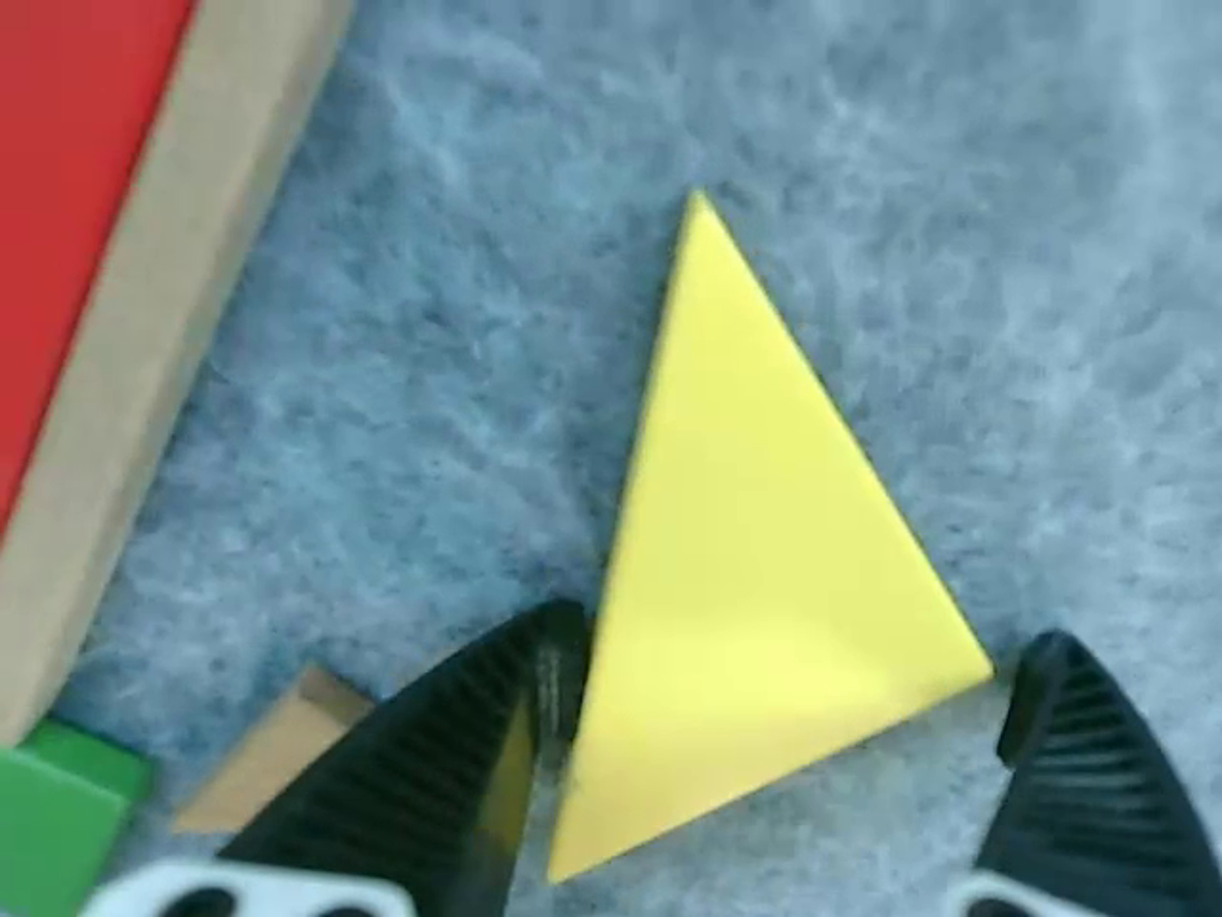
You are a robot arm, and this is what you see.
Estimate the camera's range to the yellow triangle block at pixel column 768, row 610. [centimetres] Roughly 10.4cm.
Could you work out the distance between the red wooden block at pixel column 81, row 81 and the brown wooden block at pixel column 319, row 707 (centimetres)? Estimated: 7.7cm.
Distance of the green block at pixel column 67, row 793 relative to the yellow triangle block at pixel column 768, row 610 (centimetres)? roughly 10.1cm
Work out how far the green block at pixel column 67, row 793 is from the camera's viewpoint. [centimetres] I'd estimate 12.0cm.
